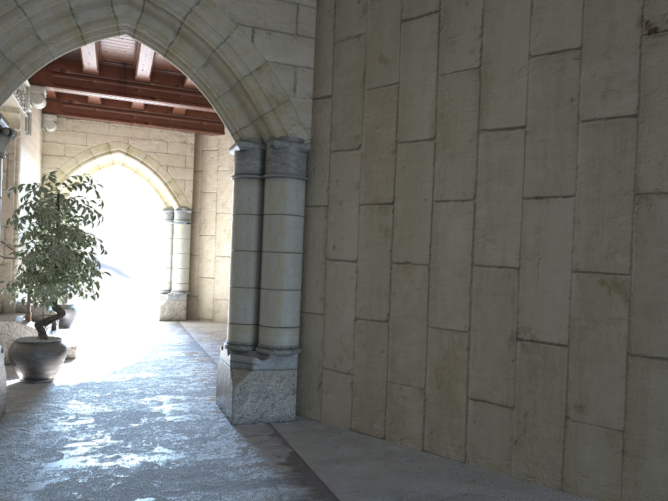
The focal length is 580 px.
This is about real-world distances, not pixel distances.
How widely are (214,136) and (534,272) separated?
288 inches

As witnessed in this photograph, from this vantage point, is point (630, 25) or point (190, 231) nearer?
point (630, 25)

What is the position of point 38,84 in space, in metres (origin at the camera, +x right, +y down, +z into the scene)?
(-3.46, -2.26, 6.78)

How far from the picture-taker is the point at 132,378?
185 inches

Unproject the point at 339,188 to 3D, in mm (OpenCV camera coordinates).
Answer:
(34, -544, 3546)

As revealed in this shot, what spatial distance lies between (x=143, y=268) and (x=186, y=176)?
245 cm

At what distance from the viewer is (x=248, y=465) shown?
282cm

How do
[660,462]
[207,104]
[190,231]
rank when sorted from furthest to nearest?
[190,231] → [207,104] → [660,462]

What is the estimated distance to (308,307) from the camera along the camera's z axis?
3.71 meters

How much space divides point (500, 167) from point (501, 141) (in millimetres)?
132

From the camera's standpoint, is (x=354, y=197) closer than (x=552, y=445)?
No

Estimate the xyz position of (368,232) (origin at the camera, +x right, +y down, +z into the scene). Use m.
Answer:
(0.20, -0.26, 3.40)

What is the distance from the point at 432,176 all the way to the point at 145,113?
22.0 ft

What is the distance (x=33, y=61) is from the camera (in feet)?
10.6

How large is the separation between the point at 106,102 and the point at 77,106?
395mm

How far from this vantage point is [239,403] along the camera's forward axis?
11.4 feet

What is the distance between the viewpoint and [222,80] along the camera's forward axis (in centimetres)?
356

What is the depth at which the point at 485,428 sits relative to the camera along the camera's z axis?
115 inches

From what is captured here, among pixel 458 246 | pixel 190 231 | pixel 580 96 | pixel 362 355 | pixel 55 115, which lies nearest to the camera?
pixel 580 96

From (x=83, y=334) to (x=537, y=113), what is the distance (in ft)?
19.9

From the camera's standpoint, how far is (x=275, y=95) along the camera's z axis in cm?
353

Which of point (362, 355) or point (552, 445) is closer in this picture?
point (552, 445)

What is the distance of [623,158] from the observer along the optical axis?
250 centimetres
